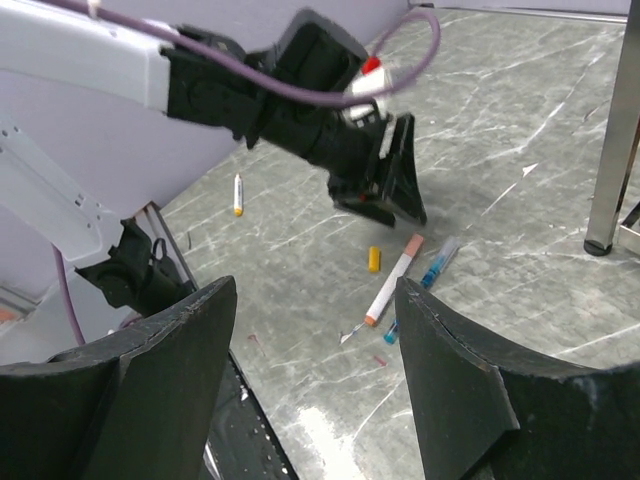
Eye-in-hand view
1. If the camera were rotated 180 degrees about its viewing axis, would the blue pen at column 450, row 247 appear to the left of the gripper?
yes
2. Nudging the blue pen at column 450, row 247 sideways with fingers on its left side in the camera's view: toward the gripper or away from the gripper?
away from the gripper
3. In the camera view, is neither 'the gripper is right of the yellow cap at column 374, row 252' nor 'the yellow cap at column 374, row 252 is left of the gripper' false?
no
